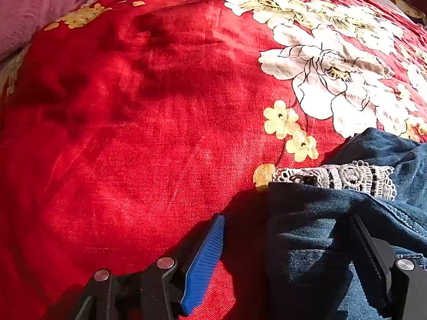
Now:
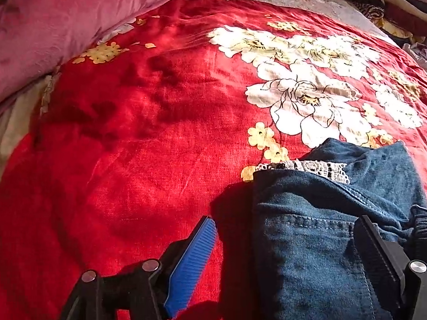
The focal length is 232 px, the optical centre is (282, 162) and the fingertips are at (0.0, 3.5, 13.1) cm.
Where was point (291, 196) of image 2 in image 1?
[325, 224]
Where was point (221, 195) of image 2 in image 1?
[225, 211]
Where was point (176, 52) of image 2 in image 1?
[170, 8]
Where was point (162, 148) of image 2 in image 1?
[141, 136]
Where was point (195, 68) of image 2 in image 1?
[193, 26]
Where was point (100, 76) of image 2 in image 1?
[74, 42]
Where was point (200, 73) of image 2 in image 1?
[199, 32]
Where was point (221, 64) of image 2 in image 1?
[227, 23]
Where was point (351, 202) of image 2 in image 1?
[397, 228]
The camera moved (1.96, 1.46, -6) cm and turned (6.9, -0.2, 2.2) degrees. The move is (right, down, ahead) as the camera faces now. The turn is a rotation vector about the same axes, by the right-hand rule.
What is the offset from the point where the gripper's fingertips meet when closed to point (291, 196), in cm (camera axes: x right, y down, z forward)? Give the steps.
In image 1: (325, 224)
Lens distortion: small
With the camera's turn undone = (325, 224) rotated by (-6.9, 0.2, -2.2) degrees = (331, 253)
Disparity in y = 253 − 196 = 57 px
Pixels from centre = 253 − 162 = 91 px
Depth = (focal length × move down − pixels from centre × move ahead) / disparity = (232 × 1.46 − 91 × (-6)) / 57 = (338.72 − (-546)) / 57 = 884.72 / 57 = 15.5 cm
Right of the camera = (x − centre x) × depth / focal length = (291 − 282) × 15.5 / 232 = 0.6 cm
Down from the camera = (y − centre y) × depth / focal length = (196 − 162) × 15.5 / 232 = 2.3 cm
From the fingertips = (right, down, depth) − fingertips = (0.6, 2.3, 15.5) − (0.0, 3.5, 13.1) = (0.6, -1.2, 2.4) cm
Between the fingers? no
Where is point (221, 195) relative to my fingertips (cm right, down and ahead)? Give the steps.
In image 1: (225, 211)
Lens distortion: small
With the camera's turn undone = (225, 211) rotated by (-6.9, 0.2, -2.2) degrees = (226, 243)
Disparity in y = 243 − 195 = 48 px
Pixels from centre = 243 − 162 = 81 px
Depth = (focal length × move down − pixels from centre × move ahead) / disparity = (232 × 1.46 − 81 × (-6)) / 48 = (338.72 − (-486)) / 48 = 824.72 / 48 = 17.2 cm
Right of the camera ≈ -4.7 cm
Down from the camera ≈ 2.5 cm
From the fingertips = (right, down, depth) − fingertips = (-4.7, 2.5, 17.2) − (0.0, 3.5, 13.1) = (-4.7, -1.0, 4.1) cm
Between the fingers? no
